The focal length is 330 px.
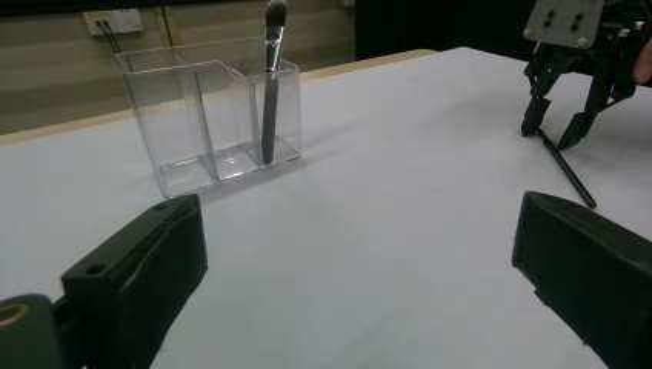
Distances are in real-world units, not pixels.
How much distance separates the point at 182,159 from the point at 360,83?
0.326 metres

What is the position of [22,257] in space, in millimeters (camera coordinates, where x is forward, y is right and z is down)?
(215, -197, 48)

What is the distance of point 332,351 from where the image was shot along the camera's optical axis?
0.165 meters

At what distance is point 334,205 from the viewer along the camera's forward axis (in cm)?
26.2

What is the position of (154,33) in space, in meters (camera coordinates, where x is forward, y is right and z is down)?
(1.273, -0.657, -0.581)

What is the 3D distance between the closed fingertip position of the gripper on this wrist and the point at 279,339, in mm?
100

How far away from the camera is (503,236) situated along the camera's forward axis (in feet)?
0.770

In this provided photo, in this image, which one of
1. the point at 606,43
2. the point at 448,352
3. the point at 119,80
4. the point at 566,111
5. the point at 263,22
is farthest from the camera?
the point at 263,22

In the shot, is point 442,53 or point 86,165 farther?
point 442,53

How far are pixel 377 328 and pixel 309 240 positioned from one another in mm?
76

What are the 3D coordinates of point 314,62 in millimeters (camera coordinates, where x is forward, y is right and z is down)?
(1801, -56, -659)

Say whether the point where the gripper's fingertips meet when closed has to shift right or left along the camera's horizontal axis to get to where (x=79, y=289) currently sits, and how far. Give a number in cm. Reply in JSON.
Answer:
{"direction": "left", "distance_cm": 5.2}

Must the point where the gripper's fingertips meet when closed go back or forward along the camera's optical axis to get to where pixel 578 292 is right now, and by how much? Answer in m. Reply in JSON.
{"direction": "back", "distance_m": 0.039}

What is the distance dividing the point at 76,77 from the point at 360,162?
4.296 feet

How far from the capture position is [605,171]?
0.999ft

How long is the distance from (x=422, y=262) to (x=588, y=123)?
238mm

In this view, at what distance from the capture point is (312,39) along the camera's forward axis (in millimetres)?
1725

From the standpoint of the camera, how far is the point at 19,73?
1.079 metres

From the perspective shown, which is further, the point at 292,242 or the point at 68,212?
the point at 68,212

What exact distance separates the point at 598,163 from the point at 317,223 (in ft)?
0.925

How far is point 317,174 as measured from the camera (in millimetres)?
298

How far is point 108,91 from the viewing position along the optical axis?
4.121 ft

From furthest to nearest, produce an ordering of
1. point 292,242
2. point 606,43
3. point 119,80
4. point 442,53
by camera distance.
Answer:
point 119,80 → point 442,53 → point 606,43 → point 292,242

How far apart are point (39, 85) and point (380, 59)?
1.172m

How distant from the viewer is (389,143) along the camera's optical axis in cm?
34.8

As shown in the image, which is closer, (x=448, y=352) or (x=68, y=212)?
(x=448, y=352)

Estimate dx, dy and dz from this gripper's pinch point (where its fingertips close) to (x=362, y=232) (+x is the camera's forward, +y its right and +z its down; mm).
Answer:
(124, 16, 28)
